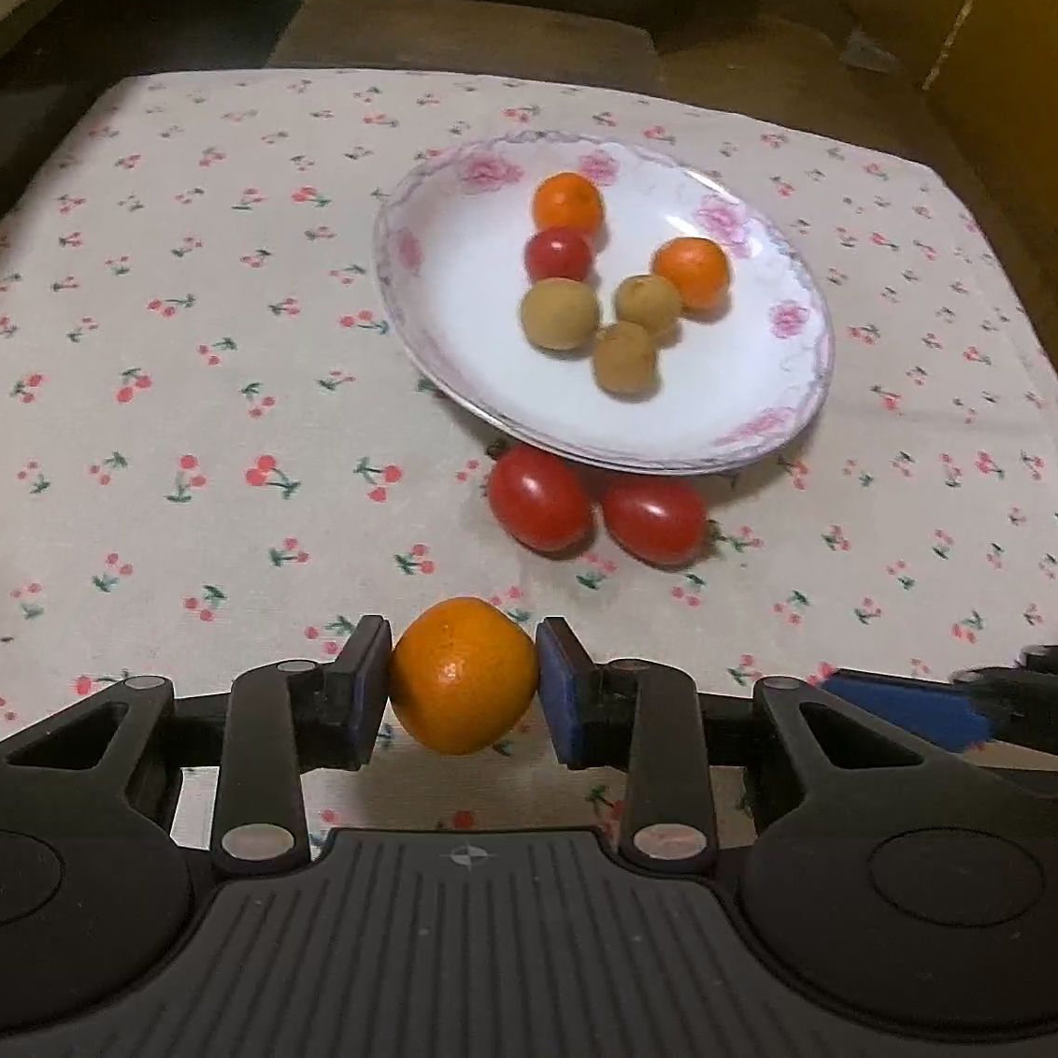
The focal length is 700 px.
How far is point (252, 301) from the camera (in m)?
0.27
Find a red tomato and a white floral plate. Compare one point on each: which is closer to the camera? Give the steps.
Red tomato: at (540, 503), depth ≈ 21.3 cm
White floral plate: at (742, 377), depth ≈ 26.8 cm
Depths: 21.3 < 26.8
Closer to the camera: red tomato
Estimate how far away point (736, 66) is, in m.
1.00
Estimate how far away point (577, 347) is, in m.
0.26
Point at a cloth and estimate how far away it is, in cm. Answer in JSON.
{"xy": [166, 444], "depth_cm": 23.2}
